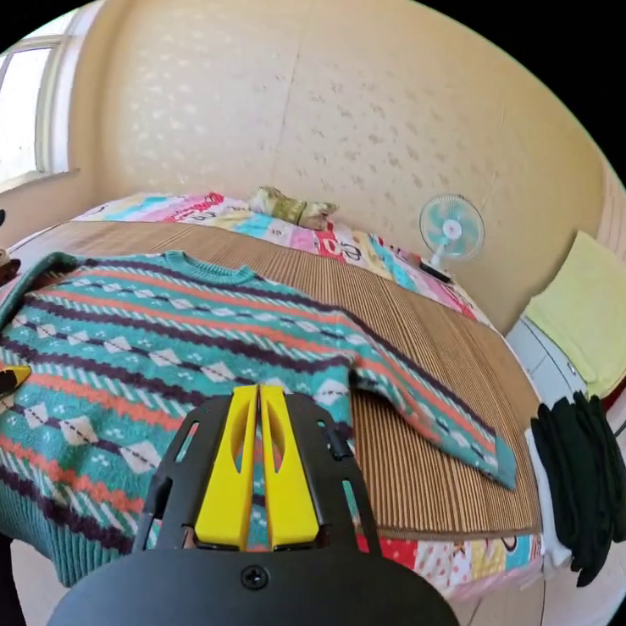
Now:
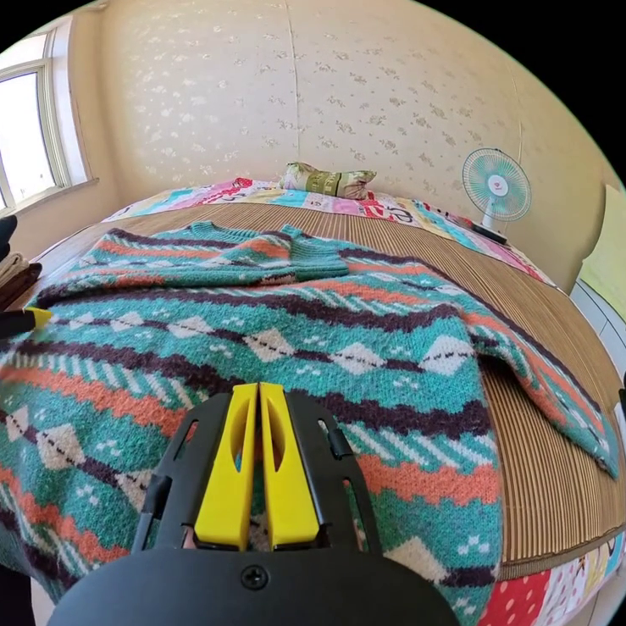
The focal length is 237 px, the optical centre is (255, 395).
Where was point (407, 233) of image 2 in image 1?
[349, 274]
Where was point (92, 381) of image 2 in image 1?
[99, 389]
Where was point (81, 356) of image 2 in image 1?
[85, 369]
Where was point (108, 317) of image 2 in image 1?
[102, 338]
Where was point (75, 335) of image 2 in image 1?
[76, 351]
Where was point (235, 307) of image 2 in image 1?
[196, 345]
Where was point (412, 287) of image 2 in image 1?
[327, 336]
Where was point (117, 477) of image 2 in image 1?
[123, 450]
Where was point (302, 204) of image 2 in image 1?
[264, 233]
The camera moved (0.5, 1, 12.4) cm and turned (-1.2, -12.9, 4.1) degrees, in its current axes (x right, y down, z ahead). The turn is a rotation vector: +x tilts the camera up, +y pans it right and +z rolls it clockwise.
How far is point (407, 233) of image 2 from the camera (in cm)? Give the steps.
Match in image 1: (349, 274)
Lens distortion: too large to triangulate
Depth by eye ≈ 53.8 cm
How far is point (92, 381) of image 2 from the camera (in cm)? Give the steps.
Match in image 1: (99, 389)
Lens distortion: too large to triangulate
Depth by eye ≈ 17.6 cm
